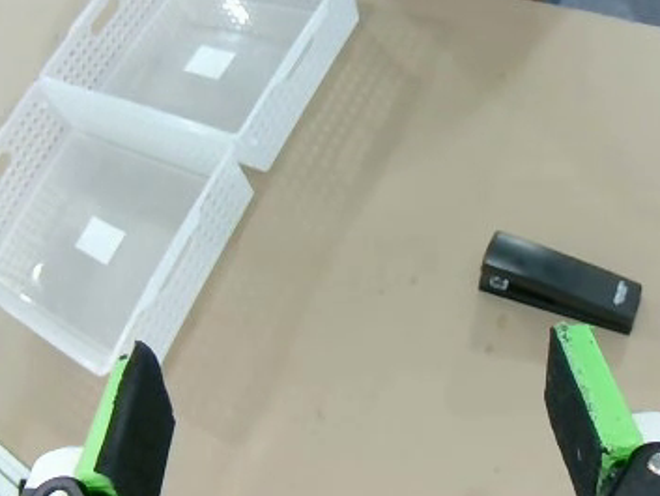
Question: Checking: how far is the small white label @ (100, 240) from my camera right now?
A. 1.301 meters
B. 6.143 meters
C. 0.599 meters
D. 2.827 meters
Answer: C. 0.599 meters

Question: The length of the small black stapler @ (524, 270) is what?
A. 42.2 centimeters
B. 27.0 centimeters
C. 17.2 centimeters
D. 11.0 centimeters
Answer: D. 11.0 centimeters

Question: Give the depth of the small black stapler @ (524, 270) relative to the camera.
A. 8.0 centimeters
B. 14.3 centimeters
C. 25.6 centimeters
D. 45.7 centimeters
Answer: D. 45.7 centimeters

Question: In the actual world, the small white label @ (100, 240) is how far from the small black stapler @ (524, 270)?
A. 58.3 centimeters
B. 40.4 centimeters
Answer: B. 40.4 centimeters

